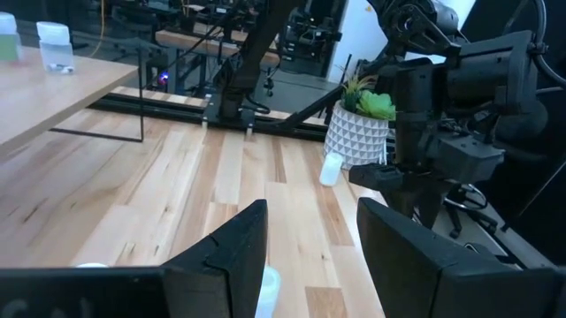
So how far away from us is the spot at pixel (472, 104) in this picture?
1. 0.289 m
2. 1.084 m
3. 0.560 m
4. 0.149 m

1. 0.289 m

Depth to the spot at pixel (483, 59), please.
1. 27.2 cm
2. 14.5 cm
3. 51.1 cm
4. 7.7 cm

1. 27.2 cm

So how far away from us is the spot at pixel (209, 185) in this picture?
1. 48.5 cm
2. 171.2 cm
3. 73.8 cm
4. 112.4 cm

1. 48.5 cm

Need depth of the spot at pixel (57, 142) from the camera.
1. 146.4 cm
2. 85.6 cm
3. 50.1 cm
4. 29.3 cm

3. 50.1 cm

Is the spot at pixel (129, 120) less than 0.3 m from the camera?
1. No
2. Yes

1. No

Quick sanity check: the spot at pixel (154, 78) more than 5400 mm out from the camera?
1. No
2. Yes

1. No

